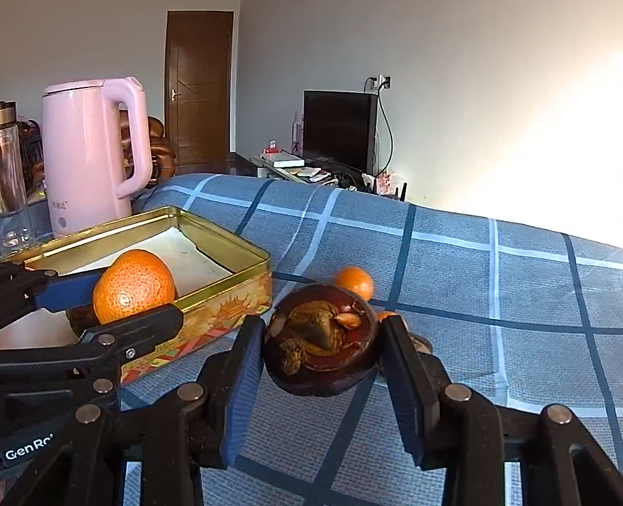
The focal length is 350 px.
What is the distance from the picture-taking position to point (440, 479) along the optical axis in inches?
6.52

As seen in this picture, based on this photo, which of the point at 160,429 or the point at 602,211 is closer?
the point at 160,429

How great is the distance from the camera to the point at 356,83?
1.993 m

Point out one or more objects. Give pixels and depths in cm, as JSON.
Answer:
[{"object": "dark mangosteen", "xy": [322, 346], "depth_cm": 10.5}]

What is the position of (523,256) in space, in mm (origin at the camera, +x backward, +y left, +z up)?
(-348, -241, -6)

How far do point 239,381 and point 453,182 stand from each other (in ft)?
5.270

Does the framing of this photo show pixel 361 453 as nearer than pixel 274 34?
Yes

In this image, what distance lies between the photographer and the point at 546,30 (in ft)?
2.880

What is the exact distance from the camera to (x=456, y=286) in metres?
0.346

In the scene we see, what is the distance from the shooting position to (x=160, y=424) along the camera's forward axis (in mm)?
65

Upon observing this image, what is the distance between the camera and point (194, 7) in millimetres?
3422

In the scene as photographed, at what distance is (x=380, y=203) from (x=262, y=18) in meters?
3.652

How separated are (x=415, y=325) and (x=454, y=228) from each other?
0.493ft

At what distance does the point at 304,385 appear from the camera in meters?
0.104

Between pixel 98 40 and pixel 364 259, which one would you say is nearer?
pixel 364 259

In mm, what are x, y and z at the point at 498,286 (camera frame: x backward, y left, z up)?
(-332, -196, -37)

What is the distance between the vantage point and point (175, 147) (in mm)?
4075

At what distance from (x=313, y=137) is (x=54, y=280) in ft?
7.389
